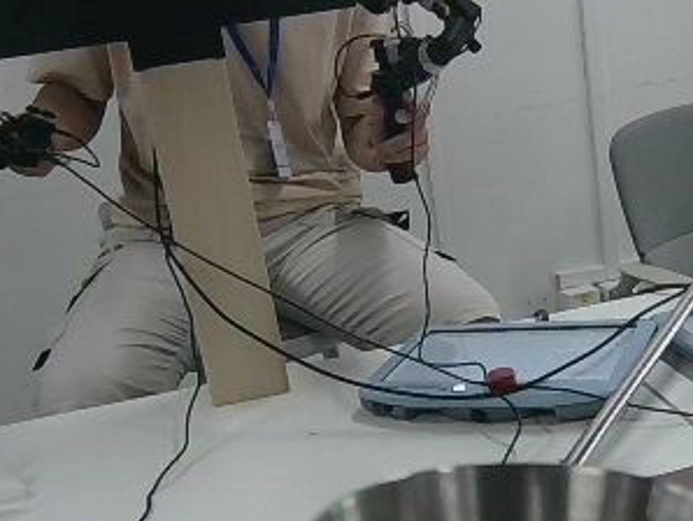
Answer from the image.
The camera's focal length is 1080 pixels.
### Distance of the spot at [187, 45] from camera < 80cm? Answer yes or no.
No

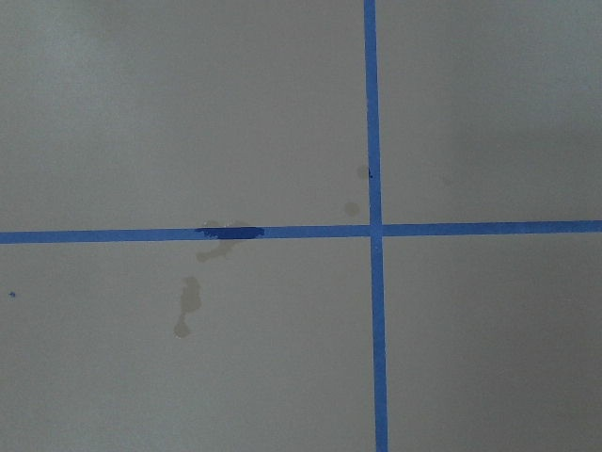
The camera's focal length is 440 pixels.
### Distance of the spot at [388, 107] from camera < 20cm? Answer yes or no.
No

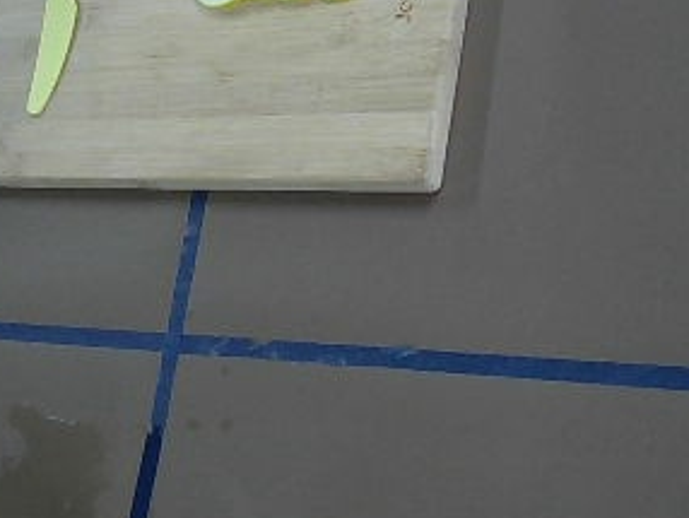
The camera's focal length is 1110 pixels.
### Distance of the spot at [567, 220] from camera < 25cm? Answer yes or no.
No

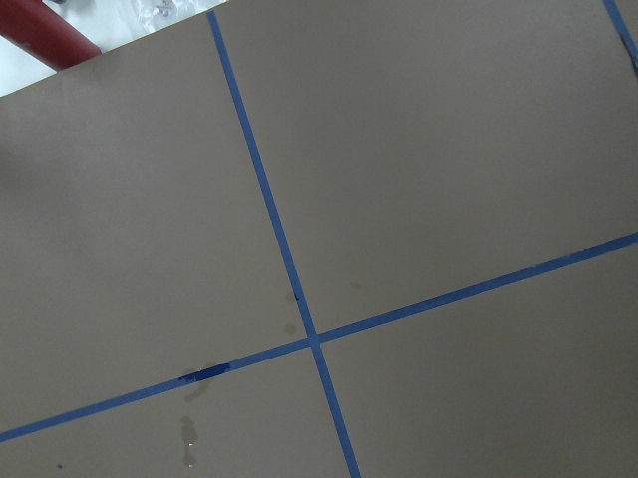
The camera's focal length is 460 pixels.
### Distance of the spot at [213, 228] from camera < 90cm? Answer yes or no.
Yes

